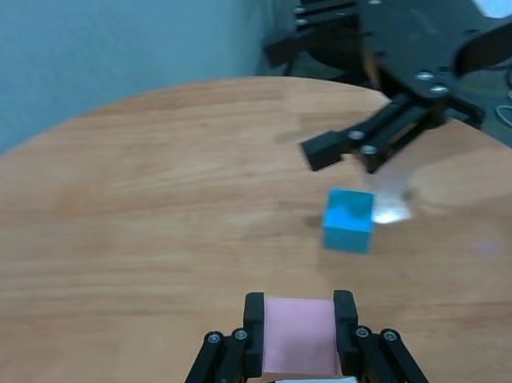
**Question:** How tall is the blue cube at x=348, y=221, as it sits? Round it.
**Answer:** 3 cm

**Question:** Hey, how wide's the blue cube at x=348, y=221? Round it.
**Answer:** 3 cm

